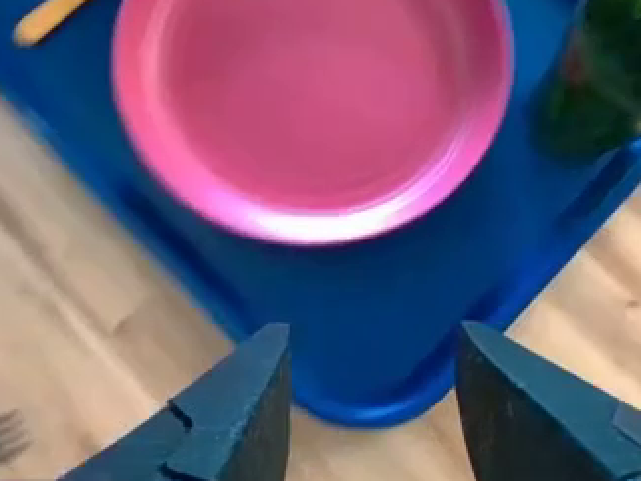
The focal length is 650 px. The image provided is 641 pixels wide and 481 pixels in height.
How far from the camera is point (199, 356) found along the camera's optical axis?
1.347ft

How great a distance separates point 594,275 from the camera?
1.401ft

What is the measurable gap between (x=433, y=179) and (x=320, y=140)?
7.9cm

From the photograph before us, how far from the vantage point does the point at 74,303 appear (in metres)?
0.415

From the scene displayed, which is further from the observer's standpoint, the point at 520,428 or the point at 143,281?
the point at 143,281

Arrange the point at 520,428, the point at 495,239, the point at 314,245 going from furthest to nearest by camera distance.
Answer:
the point at 495,239 > the point at 314,245 > the point at 520,428

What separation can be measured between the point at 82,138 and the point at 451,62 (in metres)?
0.252

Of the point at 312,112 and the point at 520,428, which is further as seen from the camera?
the point at 312,112

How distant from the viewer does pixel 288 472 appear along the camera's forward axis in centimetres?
39.9

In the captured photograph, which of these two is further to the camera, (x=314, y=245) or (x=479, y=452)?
(x=314, y=245)

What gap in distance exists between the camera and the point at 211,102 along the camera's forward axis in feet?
1.410

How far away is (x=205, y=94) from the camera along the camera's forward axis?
1.412 feet

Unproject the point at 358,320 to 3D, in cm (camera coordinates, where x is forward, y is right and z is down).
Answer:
(41.7, 2.4, 5.2)

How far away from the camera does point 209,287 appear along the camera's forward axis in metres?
0.405

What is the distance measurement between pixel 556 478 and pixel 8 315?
410 mm

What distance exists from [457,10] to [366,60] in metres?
0.068

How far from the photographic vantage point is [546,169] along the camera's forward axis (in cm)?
43.8

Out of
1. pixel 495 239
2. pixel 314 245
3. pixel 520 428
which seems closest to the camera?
pixel 520 428

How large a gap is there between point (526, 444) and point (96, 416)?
14.68 inches

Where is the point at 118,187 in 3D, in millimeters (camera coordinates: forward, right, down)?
(424, -133, -35)

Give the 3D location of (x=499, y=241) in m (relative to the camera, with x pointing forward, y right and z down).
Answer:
(0.429, 0.119, 0.001)

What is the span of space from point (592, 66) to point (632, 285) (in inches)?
6.29

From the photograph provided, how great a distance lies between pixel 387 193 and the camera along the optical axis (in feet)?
1.350
